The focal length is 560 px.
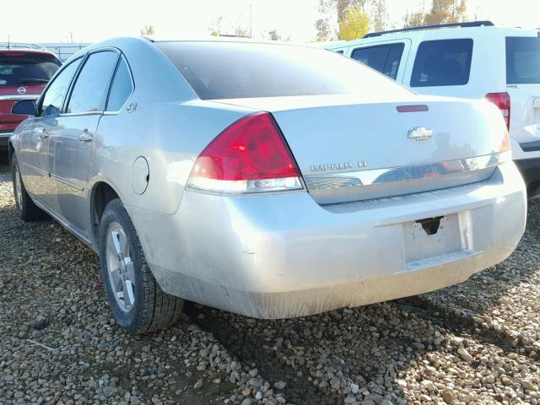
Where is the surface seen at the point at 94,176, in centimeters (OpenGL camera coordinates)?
(-98, 14, -310)

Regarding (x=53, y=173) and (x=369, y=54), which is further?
(x=369, y=54)

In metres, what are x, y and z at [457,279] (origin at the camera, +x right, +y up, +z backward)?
(0.88, -0.36, -2.61)

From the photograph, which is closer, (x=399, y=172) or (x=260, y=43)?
(x=399, y=172)

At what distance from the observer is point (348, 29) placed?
30641mm

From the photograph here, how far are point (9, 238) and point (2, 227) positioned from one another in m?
0.52

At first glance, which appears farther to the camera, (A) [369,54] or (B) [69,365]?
(A) [369,54]

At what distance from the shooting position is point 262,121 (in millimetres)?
2217

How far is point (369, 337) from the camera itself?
291 centimetres

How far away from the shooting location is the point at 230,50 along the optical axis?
315cm

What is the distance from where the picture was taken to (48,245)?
4703 millimetres

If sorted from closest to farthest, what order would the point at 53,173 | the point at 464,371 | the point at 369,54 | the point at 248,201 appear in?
the point at 248,201 < the point at 464,371 < the point at 53,173 < the point at 369,54

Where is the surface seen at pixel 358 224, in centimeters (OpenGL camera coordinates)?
(35, -9, -220)

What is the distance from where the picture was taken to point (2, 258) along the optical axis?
4344mm

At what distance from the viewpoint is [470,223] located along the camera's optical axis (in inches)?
98.7

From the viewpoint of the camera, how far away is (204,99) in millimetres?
2557

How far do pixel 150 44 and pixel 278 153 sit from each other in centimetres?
126

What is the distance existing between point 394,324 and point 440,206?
3.00 ft

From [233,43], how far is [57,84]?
192cm

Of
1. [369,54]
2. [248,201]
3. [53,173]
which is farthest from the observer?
[369,54]

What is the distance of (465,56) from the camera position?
5391mm

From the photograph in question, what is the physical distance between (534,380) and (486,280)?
1.27m

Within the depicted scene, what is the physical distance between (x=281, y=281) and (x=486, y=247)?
1055 millimetres
